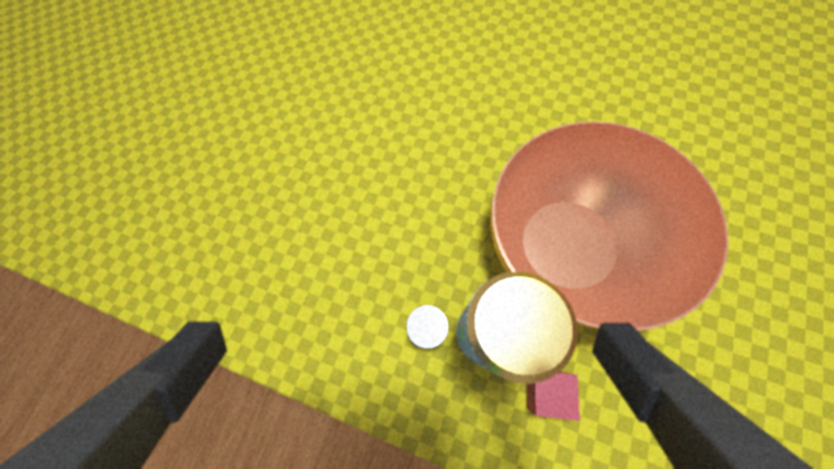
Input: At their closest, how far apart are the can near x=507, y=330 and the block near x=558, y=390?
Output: ~14 millimeters
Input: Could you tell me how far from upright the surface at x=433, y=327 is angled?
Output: ~90 deg
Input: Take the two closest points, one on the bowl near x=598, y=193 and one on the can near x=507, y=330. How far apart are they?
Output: ~5 millimeters
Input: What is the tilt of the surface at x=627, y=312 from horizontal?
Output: ~61 deg
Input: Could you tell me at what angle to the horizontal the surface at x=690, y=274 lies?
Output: ~75 deg
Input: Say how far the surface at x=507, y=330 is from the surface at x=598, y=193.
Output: ~207 millimeters
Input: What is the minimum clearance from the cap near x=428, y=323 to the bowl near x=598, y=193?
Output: ~60 millimeters
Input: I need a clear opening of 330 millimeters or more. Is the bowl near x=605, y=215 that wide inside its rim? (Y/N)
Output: N
